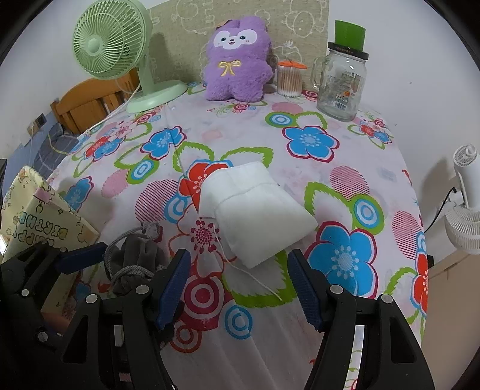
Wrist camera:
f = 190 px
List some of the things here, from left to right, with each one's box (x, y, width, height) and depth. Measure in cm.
- white fabric pouch: [199, 162, 118, 106], 14.1 cm
- purple plush toy: [204, 16, 69, 86], 27.1 cm
- cotton swab container: [277, 60, 31, 37], 28.4 cm
- glass jar: [311, 42, 57, 80], 22.5 cm

